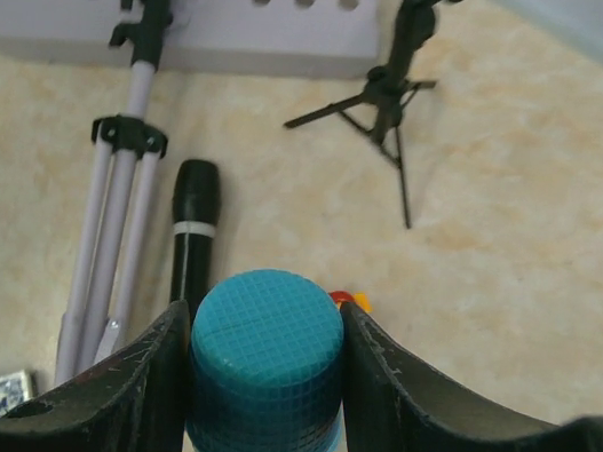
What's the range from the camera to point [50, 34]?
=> Approx. 48.9 centimetres
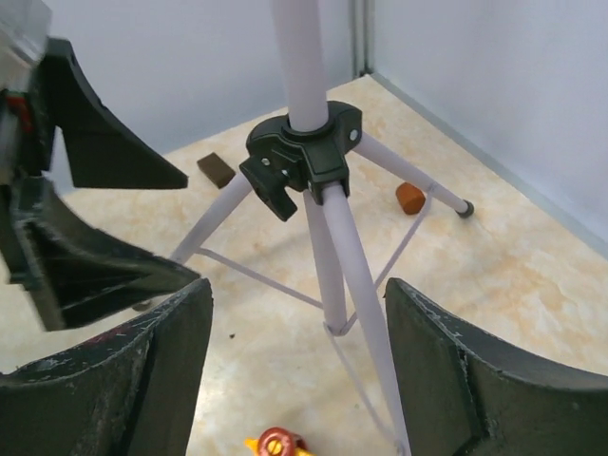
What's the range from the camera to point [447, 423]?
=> Approx. 8.5 centimetres
